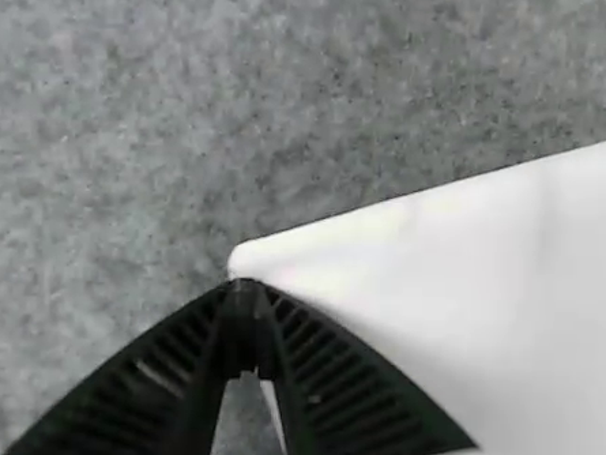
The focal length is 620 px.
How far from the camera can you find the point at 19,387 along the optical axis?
123mm

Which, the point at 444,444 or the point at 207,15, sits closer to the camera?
the point at 444,444

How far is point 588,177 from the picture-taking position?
127 millimetres

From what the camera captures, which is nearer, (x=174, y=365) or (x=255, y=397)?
(x=174, y=365)

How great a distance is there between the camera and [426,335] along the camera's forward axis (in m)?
0.126

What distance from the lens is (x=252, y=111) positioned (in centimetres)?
12.3

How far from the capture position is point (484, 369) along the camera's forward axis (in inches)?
5.01

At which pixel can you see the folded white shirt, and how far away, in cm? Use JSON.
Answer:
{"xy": [497, 315], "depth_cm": 12.7}

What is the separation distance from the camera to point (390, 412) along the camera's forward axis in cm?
9.1

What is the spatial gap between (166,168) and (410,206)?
0.162ft

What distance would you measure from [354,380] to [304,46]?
0.065m

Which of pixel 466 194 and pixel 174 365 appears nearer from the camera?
pixel 174 365

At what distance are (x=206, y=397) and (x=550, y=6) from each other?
0.333ft

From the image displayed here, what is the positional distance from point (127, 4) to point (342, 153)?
52 millimetres

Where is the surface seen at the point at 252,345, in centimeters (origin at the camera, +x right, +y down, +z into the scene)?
(-0.9, 2.2, 11.7)

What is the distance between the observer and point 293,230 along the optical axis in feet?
0.408

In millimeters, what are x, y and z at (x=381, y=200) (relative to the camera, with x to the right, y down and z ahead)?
(16, -5, 127)

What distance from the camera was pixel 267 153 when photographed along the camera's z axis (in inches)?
4.89
